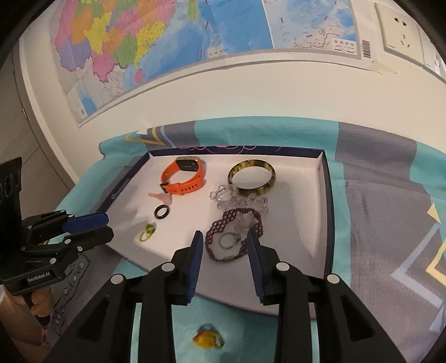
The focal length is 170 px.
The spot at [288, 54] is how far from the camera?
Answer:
17.2 centimeters
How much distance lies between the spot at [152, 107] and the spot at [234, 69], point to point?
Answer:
20.9 centimeters
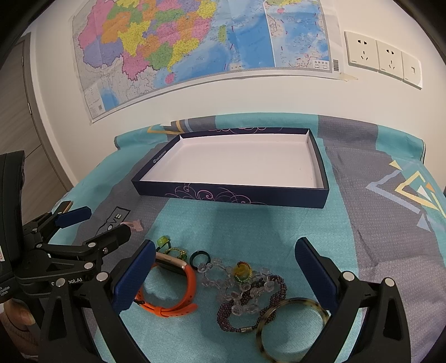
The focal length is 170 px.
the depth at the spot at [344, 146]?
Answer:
27.5 centimeters
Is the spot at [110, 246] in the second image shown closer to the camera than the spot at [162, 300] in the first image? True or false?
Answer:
false
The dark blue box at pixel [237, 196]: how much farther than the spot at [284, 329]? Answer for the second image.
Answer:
11.6 centimeters
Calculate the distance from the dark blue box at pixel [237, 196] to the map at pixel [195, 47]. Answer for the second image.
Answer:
38.6 centimeters
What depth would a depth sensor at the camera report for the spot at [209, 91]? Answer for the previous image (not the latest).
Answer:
26.3 centimeters
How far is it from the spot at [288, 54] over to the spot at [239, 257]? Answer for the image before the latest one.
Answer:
27.2 centimeters
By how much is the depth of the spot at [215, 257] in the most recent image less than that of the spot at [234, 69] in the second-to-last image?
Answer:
5.0 centimeters
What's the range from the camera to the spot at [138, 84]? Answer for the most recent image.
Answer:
40.8 centimeters
